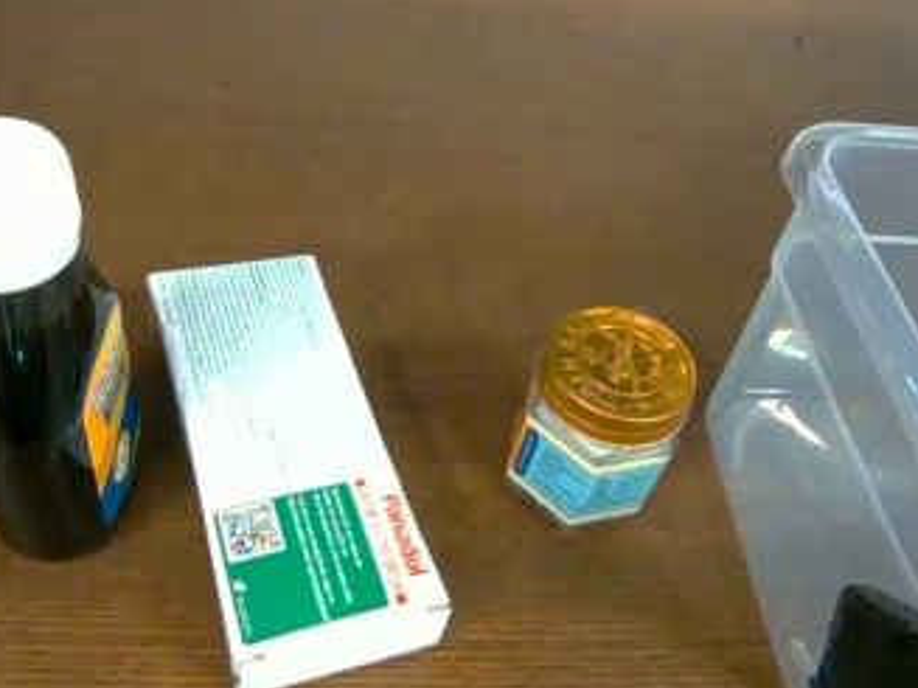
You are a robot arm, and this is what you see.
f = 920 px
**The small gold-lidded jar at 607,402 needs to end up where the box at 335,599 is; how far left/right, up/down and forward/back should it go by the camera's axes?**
Left: 2.6 inches, down: 1.7 inches, back: 0.8 inches.

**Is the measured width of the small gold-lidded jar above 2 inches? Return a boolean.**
False

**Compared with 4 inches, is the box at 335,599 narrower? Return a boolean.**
True

